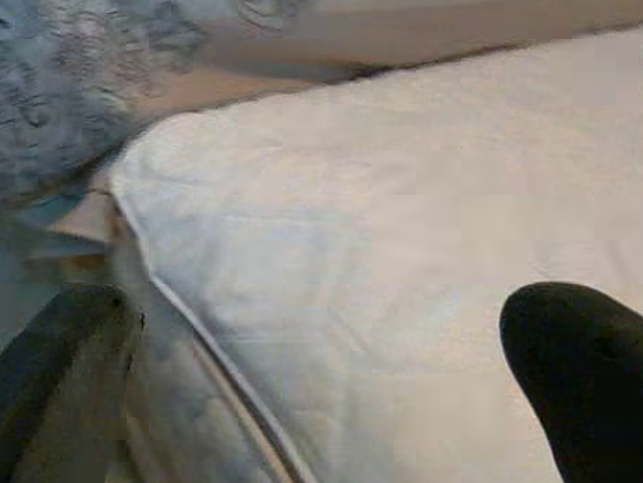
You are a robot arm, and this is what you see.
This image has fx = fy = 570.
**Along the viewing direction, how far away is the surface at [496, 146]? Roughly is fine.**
around 21 inches

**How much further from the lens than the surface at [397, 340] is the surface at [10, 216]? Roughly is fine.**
around 9 inches

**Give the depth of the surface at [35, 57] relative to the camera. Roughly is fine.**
around 20 inches

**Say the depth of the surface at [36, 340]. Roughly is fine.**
around 3 inches

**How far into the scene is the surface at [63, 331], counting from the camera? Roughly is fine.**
around 3 inches

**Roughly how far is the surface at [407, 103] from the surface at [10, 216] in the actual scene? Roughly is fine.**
around 17 inches

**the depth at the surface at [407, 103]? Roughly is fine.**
around 24 inches

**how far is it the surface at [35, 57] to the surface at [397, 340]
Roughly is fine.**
around 16 inches

